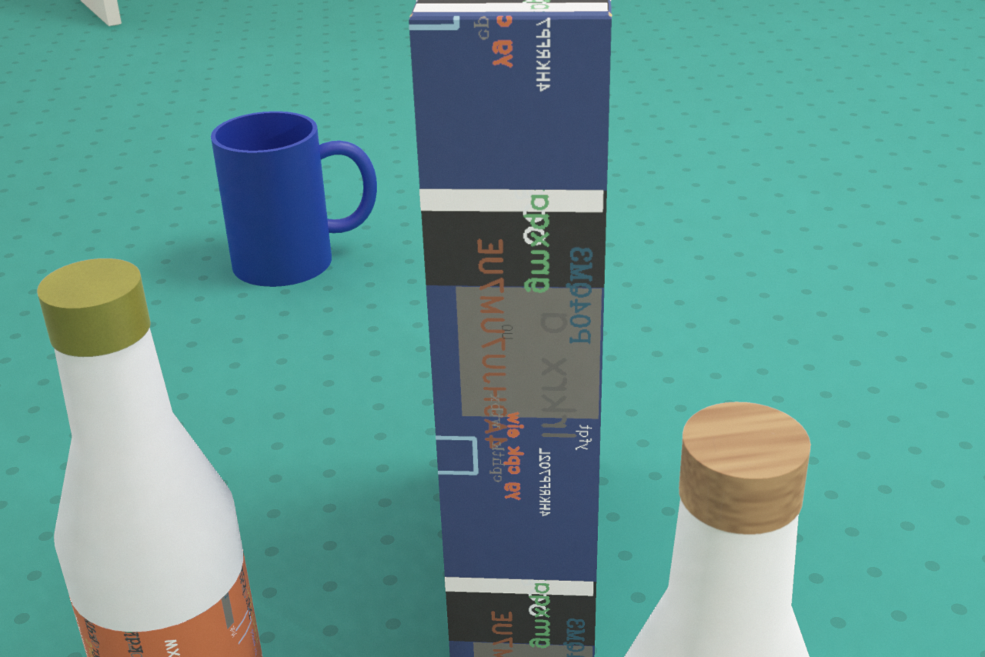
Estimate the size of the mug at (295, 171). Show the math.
Real size ≈ 11.6 cm
Edge pixels: (286, 111), (313, 277)
Size in the image = √((313 − 286)² + (277 − 111)²) = 168 px
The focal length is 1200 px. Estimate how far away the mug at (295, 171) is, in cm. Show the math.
Distance from the camera = focal length × real size ÷ size in the image = 1200 × 11.6 ÷ 168 = 82.9 cm
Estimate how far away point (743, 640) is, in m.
0.30
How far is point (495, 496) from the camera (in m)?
0.43
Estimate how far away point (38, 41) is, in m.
1.28
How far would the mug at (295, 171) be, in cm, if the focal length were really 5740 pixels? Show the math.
Distance from the camera = focal length × real size ÷ size in the image = 5740 × 11.6 ÷ 168 = 396.3 cm
